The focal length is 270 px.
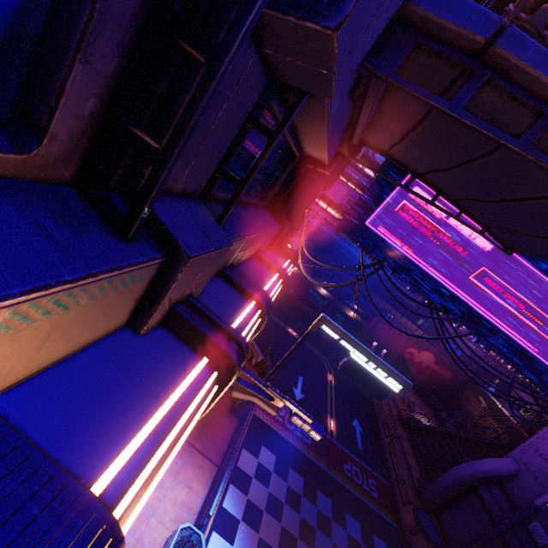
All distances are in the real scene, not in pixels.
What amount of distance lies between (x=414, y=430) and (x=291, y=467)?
1698cm

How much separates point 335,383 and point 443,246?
17255 millimetres

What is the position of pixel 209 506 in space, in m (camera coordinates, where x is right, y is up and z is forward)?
(-2.43, -8.72, 10.28)

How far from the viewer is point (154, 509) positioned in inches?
361

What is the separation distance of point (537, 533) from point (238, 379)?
1999 centimetres

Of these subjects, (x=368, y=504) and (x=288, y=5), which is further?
(x=368, y=504)

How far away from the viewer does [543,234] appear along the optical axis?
4.21 m

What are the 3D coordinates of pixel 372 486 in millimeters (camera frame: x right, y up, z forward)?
(6038, -13104, 16875)

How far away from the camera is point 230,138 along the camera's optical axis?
7.94 ft

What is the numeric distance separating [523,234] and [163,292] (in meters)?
5.84

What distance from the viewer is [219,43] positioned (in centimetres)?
127

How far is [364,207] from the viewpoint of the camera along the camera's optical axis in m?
11.9

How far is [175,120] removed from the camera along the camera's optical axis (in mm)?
1682

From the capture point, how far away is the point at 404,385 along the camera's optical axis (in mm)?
12633

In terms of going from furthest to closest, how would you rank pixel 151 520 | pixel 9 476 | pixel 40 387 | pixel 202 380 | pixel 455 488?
pixel 455 488 → pixel 151 520 → pixel 202 380 → pixel 40 387 → pixel 9 476

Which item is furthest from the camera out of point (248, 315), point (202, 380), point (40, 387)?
point (248, 315)

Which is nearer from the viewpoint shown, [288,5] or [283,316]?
[288,5]

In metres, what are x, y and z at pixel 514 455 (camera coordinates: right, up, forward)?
(15.05, -11.35, 17.17)

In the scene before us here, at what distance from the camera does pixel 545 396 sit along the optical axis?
12.6 metres

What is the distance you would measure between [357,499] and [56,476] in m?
19.3

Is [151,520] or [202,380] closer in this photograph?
[202,380]

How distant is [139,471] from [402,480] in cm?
2405

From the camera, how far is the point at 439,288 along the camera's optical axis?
12211mm
